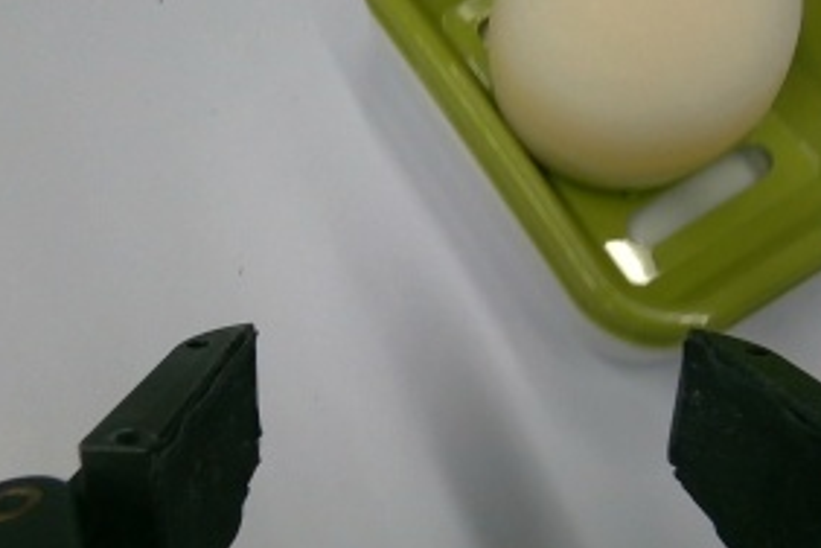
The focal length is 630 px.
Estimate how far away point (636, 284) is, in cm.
15.9
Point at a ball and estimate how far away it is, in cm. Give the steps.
Location: (641, 62)
Endpoints: (490, 78), (784, 78)
Apparent size = 784 - 490 = 294 px
Physical size ≈ 6.2 cm
Depth = focal length × physical size / apparent size = 630 × 6.2 / 294 = 13.3 cm
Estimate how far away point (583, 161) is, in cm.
14.4
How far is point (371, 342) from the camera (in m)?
0.167
